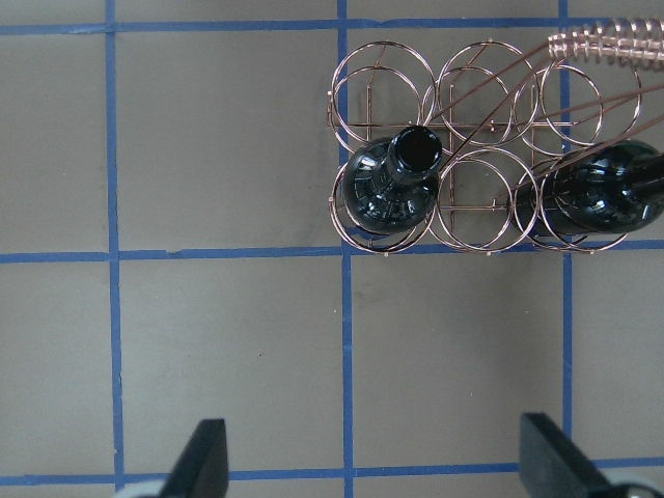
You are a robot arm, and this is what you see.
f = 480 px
Which sideways nudge to the bottle at pixel (402, 206) is the risky one with the coiled handle at pixel (628, 42) nearby, right or left from the camera's view? Right.
If this photo were rotated 180 degrees, which side of the bottle at pixel (402, 206) would the coiled handle at pixel (628, 42) be on: right or left? Left.
When a scanner sweeps this picture from top to bottom, does it reach the coiled handle at pixel (628, 42) earlier than the bottle at pixel (402, 206)? Yes.
Starting at the camera, which would the arm touch after the shorter straight move, the coiled handle at pixel (628, 42) or the bottle at pixel (402, 206)? The coiled handle.
